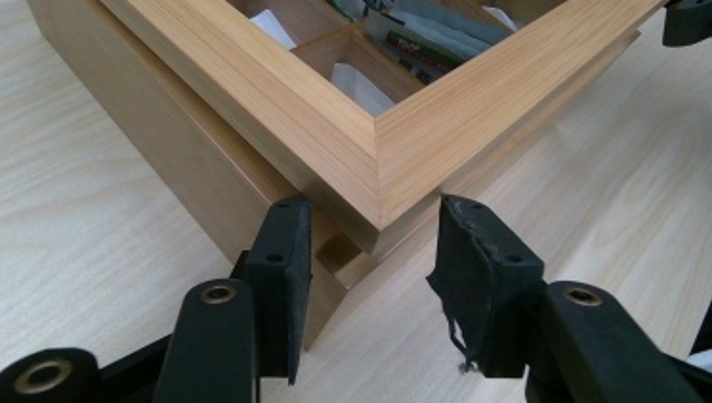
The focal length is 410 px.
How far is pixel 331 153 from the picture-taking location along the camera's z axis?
3.53 inches

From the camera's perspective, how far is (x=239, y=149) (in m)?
0.110

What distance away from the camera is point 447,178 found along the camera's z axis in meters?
0.093

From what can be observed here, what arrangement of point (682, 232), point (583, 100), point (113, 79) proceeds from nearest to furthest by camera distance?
point (113, 79)
point (682, 232)
point (583, 100)

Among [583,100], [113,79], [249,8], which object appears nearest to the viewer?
[113,79]

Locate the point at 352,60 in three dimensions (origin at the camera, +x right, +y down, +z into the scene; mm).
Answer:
(-2, -60, 176)

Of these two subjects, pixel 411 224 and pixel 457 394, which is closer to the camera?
pixel 411 224

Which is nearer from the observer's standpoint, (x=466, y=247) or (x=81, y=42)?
(x=466, y=247)

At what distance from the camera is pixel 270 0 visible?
0.195m

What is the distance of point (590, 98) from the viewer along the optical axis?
31.9cm

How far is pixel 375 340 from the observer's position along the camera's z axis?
0.588 feet

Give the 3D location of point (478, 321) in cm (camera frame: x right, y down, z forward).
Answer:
(2.4, 2.3, 8.0)

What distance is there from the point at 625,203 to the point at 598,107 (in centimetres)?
8.7

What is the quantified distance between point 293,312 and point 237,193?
0.188 feet

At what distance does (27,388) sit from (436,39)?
0.505ft

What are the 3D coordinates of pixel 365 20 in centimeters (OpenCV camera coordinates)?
(0.4, -7.4, 17.0)

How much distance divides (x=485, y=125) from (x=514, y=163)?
0.555ft

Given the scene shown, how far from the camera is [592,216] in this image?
252 mm

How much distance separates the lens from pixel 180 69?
11.0cm

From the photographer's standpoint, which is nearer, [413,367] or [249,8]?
[413,367]

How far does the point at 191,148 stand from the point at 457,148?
0.088 m

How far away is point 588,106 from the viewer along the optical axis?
1.025ft

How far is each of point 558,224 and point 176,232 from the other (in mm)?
206
